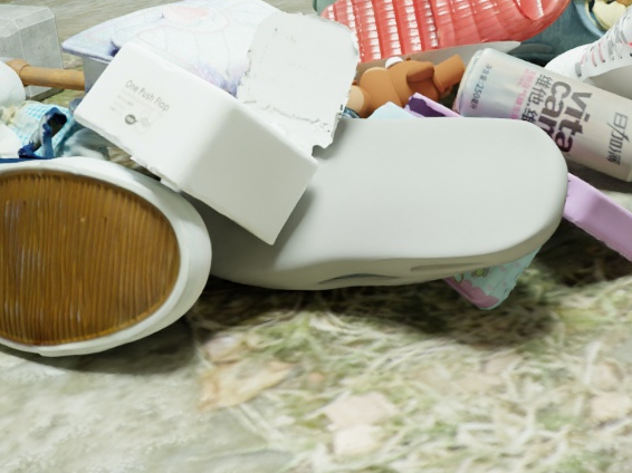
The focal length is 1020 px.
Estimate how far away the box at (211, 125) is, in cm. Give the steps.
Edge pixels: (112, 57), (315, 173)
Real span parallel to the image plane ≈ 13.0 cm
Apparent span = sqrt((315 - 112)^2 + (173 - 57)^2) = 234 px
Depth = focal length * real span / apparent span = 1020 * 13.0 / 234 = 56.7 cm
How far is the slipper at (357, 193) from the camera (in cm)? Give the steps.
Edge pixels: (189, 201), (567, 177)
Real span parallel to the image plane ≈ 22.1 cm
Apparent span = sqrt((567 - 189)^2 + (201 - 177)^2) = 379 px
Depth = focal length * real span / apparent span = 1020 * 22.1 / 379 = 59.5 cm
